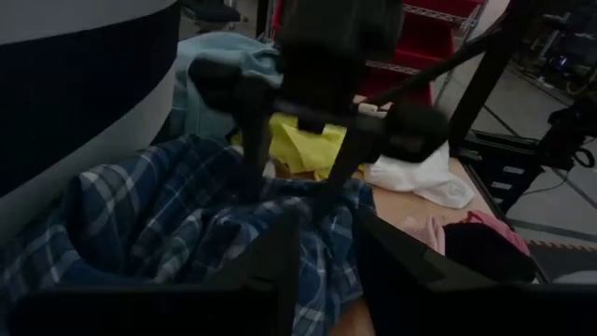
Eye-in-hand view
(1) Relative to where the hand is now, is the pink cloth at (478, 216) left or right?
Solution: right
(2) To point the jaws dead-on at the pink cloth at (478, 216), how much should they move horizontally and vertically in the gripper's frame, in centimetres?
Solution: 18.9 centimeters to the right, 10.8 centimeters down
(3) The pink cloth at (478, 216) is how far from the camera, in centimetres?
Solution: about 33.9 centimeters
